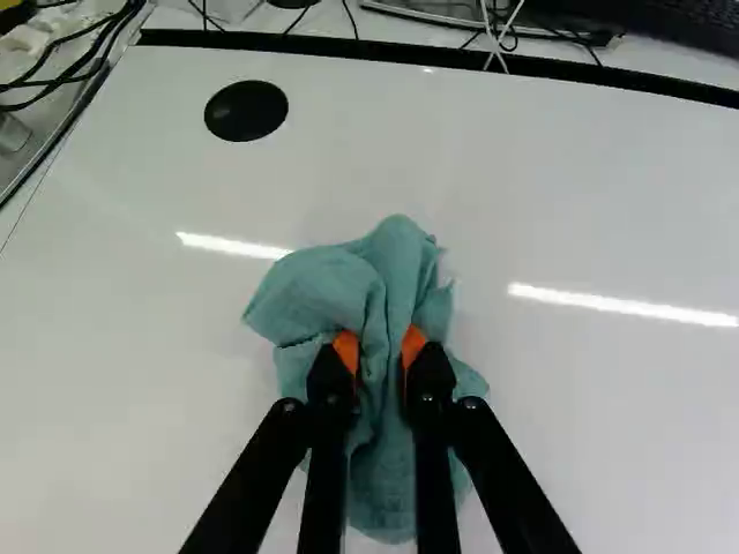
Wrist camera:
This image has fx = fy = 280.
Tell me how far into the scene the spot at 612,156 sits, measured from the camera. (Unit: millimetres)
273 millimetres or so.
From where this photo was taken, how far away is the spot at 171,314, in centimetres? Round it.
The spot at 171,314 sits about 22 centimetres away.
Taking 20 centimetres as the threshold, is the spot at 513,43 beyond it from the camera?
Yes
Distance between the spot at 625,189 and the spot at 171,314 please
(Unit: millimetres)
Estimated: 419 millimetres.
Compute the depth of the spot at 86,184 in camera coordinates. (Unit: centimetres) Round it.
About 25 centimetres from the camera.
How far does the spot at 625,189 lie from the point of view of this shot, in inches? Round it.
Maybe 10 inches.
